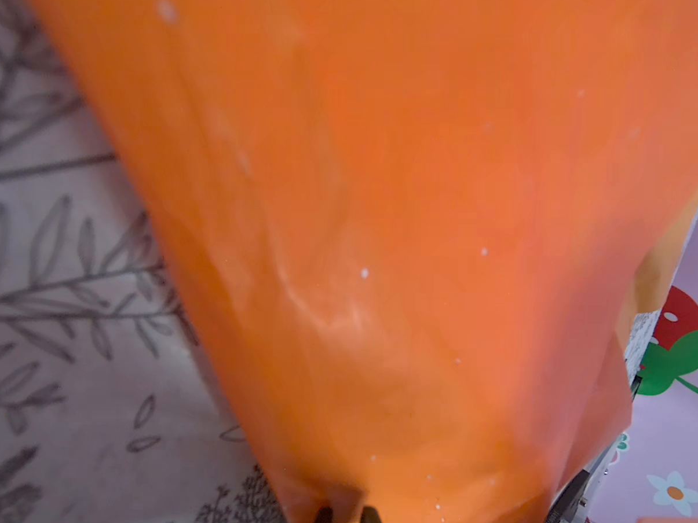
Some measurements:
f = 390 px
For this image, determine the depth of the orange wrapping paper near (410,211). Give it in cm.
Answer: About 5.6 centimeters.
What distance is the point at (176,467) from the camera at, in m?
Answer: I'd estimate 0.062 meters.
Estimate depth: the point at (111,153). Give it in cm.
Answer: I'd say 4.7 centimeters.
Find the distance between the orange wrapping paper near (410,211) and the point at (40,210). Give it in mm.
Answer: About 44 millimeters apart.
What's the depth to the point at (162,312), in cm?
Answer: Depth: 5.4 centimeters.
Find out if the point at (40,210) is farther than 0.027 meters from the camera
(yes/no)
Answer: Yes.
